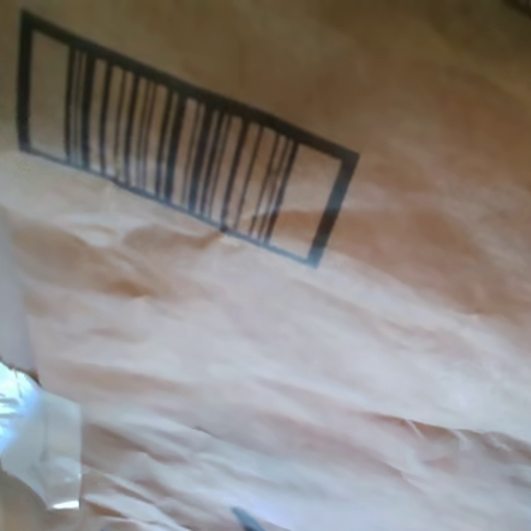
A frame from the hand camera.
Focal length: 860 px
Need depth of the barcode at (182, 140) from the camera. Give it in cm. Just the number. 17.8
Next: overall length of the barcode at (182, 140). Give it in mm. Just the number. 71
